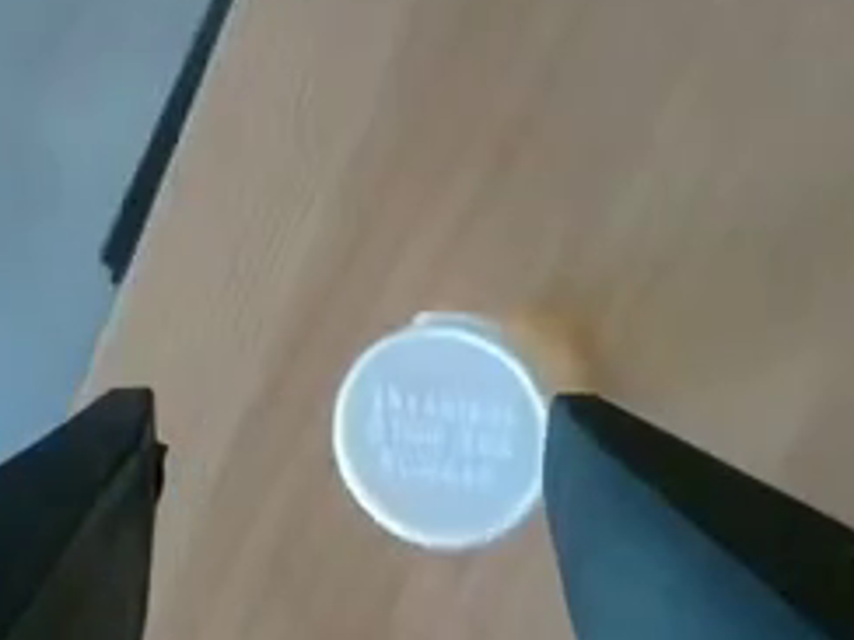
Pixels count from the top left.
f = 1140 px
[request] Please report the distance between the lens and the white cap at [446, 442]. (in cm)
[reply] 13.1 centimeters
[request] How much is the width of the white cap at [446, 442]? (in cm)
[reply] 2.5 centimeters
